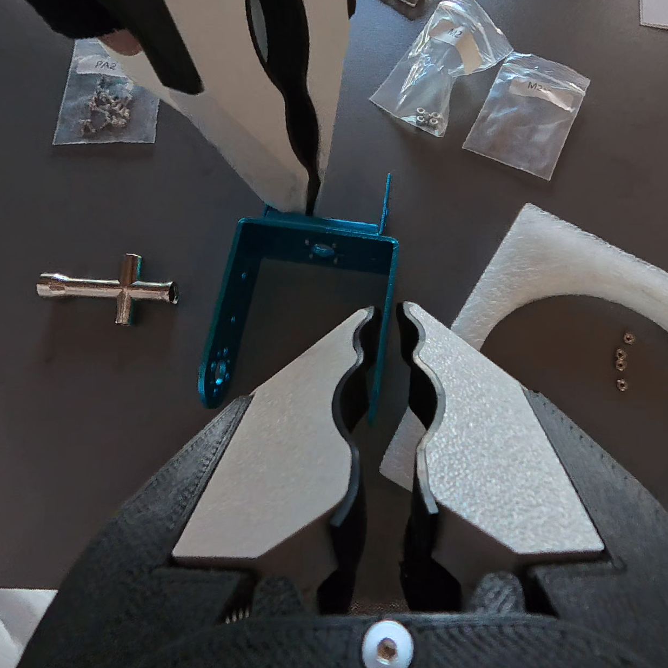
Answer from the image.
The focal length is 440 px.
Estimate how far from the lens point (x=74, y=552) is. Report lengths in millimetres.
150 mm
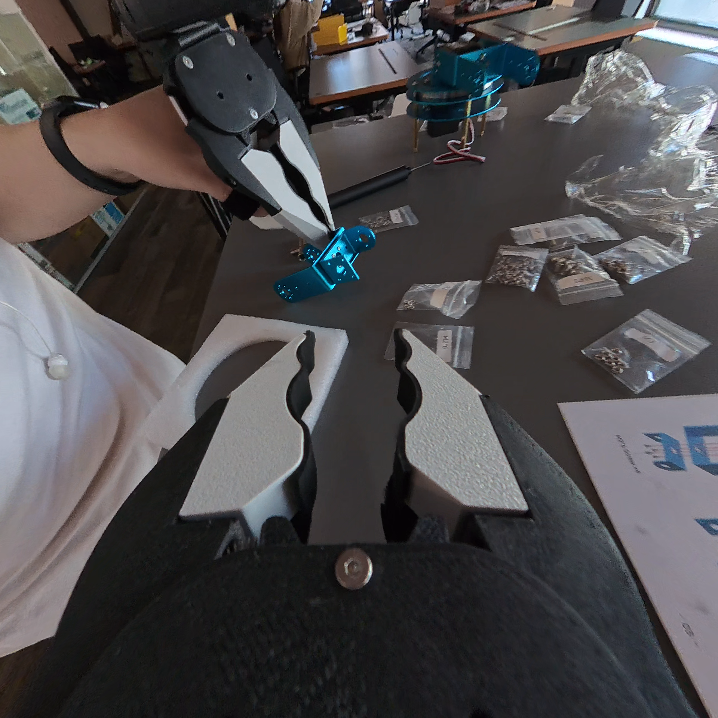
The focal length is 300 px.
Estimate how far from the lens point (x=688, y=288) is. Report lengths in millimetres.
227 mm
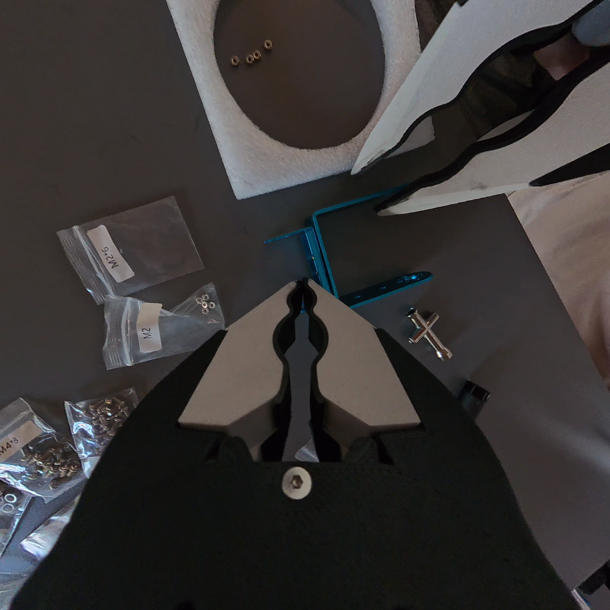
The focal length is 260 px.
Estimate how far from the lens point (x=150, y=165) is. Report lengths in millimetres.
136 mm
